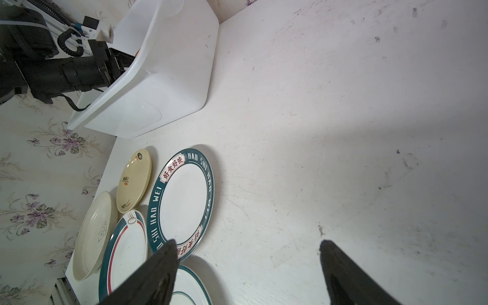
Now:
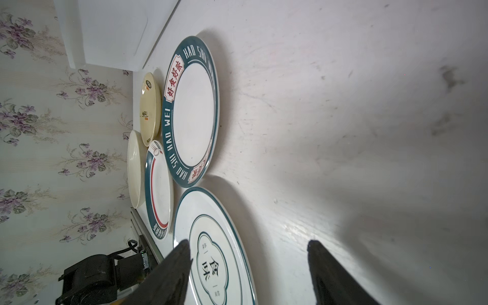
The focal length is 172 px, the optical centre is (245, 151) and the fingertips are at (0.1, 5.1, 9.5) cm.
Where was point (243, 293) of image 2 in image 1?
out of view
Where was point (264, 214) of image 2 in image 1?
[235, 293]
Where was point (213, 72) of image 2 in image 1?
[211, 182]
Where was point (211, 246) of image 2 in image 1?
out of view
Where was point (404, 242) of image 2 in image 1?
out of view
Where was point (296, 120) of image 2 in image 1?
[261, 229]
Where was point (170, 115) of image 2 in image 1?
[160, 193]
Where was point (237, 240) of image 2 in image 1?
out of view
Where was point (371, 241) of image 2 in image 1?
out of view
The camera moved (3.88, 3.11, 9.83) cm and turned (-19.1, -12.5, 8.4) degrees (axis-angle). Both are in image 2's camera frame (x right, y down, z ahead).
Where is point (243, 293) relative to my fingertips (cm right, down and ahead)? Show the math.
Match in image 1: out of view, so can't triangulate
Depth ~ 15.5 cm
Right of the camera ~ -0.2 cm
Down from the camera ~ 12.0 cm
Offset = (right, down, depth) - fingertips = (-0.2, 12.0, 15.5) - (0.1, 5.1, 9.5) = (-0.3, 6.9, 6.0) cm
Between the fingers? no
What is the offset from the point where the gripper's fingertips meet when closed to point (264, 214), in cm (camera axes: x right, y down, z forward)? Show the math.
Match in image 1: (235, 293)
Lens distortion: small, but non-square pixels can throw off triangulation
Depth ~ 14.6 cm
Right of the camera ~ 1.6 cm
Down from the camera ~ 5.0 cm
Offset = (right, down, depth) - fingertips = (1.6, 5.0, 14.6) - (0.1, 5.1, 9.5) = (1.5, -0.1, 5.1) cm
Between the fingers? no
